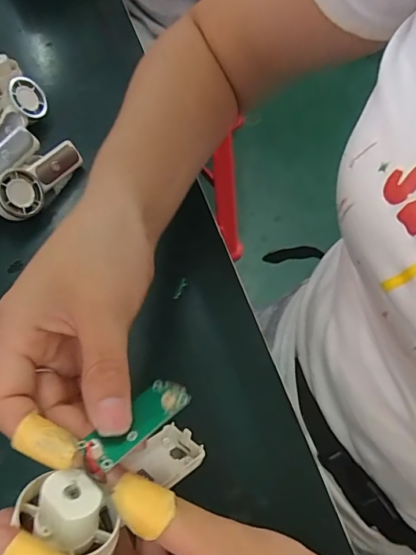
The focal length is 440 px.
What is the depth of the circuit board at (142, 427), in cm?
17.8
